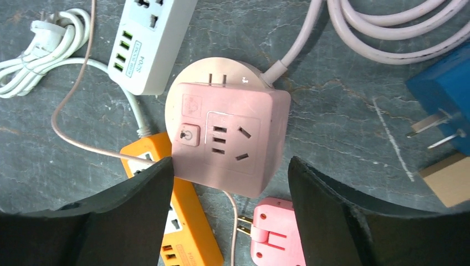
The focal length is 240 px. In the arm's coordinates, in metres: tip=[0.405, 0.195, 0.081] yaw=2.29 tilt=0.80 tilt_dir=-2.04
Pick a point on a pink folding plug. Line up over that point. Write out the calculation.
Pink folding plug: pixel (276, 246)
Where the gripper would land: (231, 160)
Gap right in the image ~ 0.020 m
Gap up in the image ~ -0.094 m
Image right, in the arm's axes = (cos(yaw), sin(yaw)) = (cos(2.29), sin(2.29)) = (-0.659, 0.752)
Image up, in the arm's axes = (-sin(yaw), cos(yaw)) = (-0.752, -0.659)
Move = gap right * image right + gap up * image up = 0.020 * (-0.659, 0.752) + (-0.094) * (-0.752, -0.659) = (0.058, 0.077) m
New position = tip + move = (0.405, 0.195) + (0.058, 0.077) = (0.463, 0.272) m
Length of the move = sqrt(0.058**2 + 0.077**2) = 0.096 m
Lined up before the move (within 0.02 m)? 0.096 >= 0.02, so no
